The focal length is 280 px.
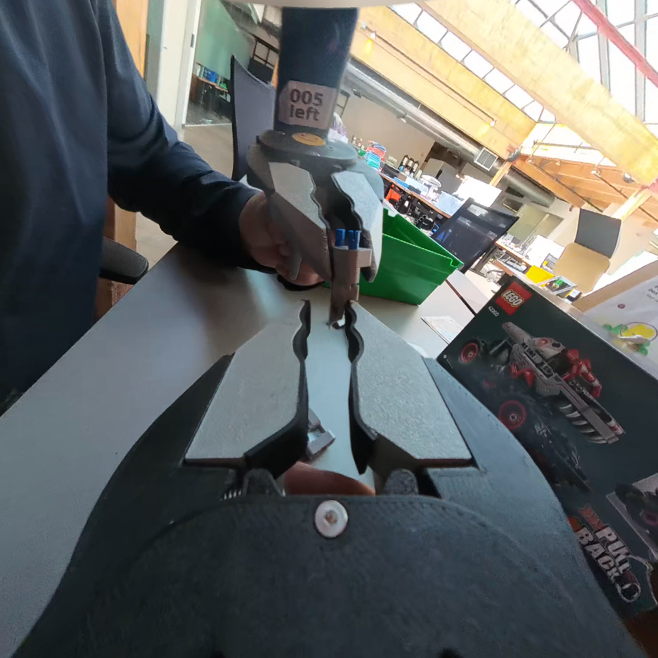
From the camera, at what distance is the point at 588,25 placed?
14.862ft

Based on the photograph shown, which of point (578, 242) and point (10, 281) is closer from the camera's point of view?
point (10, 281)

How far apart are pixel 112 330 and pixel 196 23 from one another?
5.20 m

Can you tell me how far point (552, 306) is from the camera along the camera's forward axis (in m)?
0.27

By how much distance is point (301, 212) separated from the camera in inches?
5.70

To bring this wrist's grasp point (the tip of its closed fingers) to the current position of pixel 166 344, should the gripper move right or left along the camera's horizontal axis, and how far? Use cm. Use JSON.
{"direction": "left", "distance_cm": 12.4}

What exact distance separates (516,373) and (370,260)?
0.793 ft

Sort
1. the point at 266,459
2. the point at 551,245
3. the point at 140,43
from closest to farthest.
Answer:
the point at 266,459 < the point at 140,43 < the point at 551,245

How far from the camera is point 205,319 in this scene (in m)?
0.25

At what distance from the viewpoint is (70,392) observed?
0.516ft

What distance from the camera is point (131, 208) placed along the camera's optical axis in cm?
34.4

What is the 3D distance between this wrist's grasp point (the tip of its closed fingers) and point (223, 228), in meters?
0.21

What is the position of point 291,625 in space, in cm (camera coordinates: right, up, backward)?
(-0.5, -4.1, -3.8)

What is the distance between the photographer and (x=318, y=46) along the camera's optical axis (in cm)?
17.1

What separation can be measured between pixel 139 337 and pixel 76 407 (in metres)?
0.06

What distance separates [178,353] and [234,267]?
159 mm

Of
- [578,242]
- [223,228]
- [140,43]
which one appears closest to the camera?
[223,228]

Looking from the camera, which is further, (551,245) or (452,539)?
(551,245)

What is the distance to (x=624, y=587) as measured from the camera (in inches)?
7.21

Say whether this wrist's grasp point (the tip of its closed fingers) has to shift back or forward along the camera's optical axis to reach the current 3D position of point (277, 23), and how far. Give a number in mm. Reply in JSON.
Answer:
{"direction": "forward", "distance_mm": 4775}

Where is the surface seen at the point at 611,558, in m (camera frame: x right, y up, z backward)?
(0.198, -0.161, -0.194)

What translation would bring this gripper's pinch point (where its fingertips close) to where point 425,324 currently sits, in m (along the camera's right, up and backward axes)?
(0.165, -0.006, -0.318)

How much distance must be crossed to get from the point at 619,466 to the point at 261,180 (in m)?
0.32

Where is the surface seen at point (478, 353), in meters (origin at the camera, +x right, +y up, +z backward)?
(0.179, -0.029, -0.329)

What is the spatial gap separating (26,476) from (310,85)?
273 millimetres

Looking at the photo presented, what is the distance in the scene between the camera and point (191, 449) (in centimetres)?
6.5

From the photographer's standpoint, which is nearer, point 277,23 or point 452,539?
point 452,539
